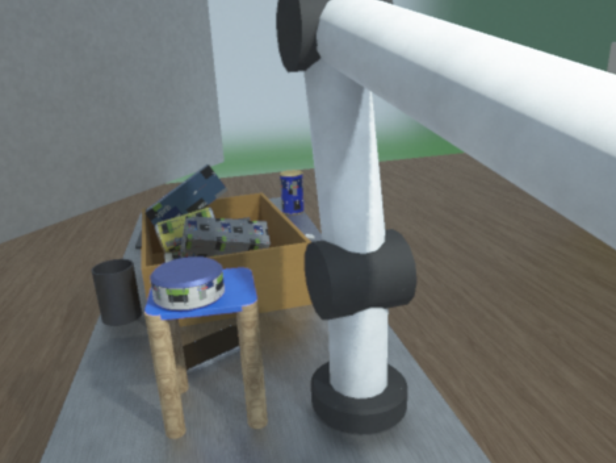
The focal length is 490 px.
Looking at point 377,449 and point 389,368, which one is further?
point 389,368

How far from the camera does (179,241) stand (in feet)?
3.243

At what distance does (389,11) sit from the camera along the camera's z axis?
0.429 metres

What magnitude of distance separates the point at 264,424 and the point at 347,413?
10.5 centimetres

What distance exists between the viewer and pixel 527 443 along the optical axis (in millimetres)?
1612

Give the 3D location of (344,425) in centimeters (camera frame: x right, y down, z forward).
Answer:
(4.1, 23.2, 59.0)

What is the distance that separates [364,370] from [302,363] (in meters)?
0.165

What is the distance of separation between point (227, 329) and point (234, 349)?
0.209ft

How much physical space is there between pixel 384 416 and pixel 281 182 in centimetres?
93.3

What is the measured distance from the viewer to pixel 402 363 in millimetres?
731

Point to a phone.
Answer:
(210, 349)

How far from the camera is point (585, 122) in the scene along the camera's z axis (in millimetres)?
253

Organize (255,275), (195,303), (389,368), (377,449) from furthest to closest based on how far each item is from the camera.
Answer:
(255,275) → (389,368) → (377,449) → (195,303)

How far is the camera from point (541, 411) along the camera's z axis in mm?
1758

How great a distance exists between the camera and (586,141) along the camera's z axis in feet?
0.814

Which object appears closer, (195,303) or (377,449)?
(195,303)

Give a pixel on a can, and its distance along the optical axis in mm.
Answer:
(292, 192), 1427 mm

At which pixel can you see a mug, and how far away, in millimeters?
(117,292), 835 millimeters

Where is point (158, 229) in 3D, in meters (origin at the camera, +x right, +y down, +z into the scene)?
(-0.311, -0.002, 0.981)

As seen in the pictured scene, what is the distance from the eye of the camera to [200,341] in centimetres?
78.3
